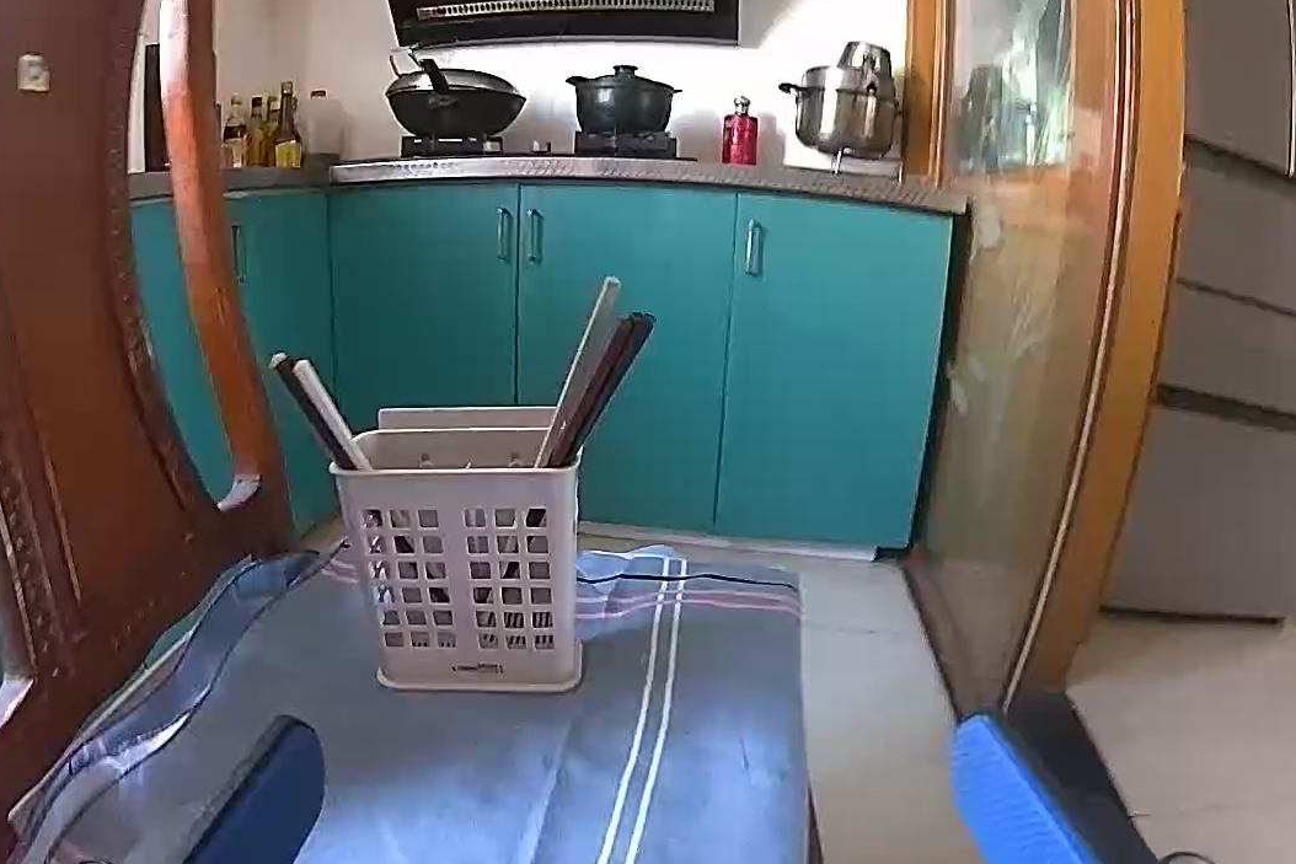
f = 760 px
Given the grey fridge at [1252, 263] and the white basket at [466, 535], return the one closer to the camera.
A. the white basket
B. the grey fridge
A
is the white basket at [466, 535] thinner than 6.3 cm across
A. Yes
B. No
B
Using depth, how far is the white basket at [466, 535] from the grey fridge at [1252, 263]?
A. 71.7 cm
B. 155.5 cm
B
